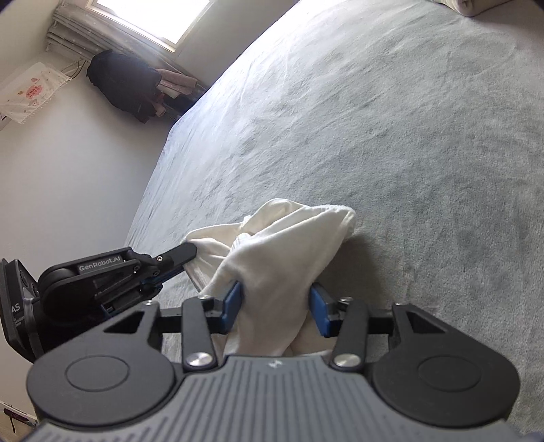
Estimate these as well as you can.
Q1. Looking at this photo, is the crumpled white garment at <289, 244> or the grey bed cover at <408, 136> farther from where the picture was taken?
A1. The grey bed cover.

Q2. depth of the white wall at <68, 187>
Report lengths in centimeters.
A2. 150.5 centimetres.

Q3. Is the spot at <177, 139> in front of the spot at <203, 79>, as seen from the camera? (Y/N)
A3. Y.

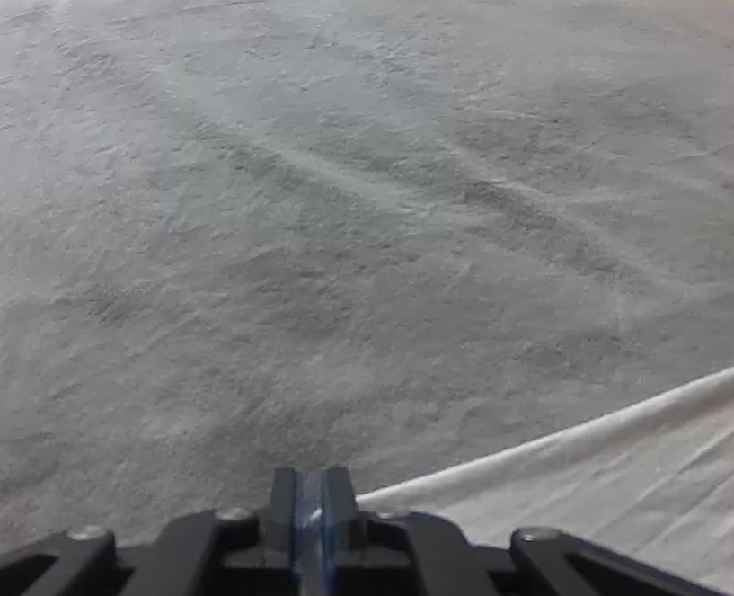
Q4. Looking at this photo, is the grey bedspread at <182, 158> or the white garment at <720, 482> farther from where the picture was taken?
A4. The grey bedspread.

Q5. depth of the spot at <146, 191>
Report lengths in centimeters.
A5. 24.7 centimetres.

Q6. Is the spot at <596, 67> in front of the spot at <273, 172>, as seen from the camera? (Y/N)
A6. N.

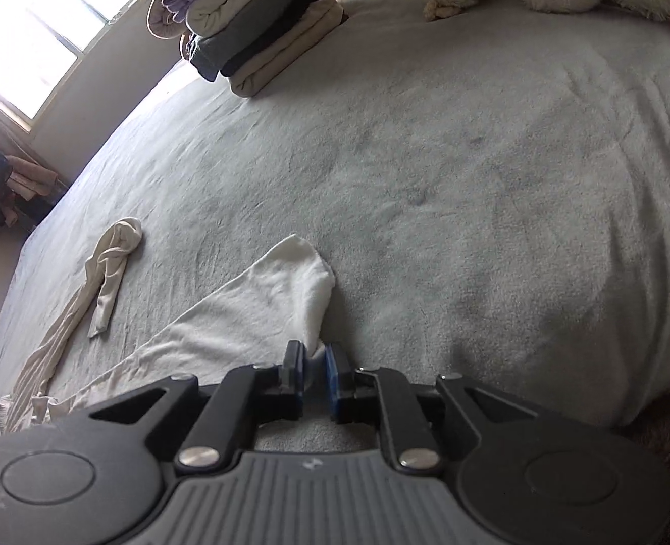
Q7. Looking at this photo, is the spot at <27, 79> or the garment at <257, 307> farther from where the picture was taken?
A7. The spot at <27, 79>.

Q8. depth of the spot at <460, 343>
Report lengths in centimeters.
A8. 13.3 centimetres.

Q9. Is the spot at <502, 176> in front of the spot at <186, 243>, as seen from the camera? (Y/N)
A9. Y.

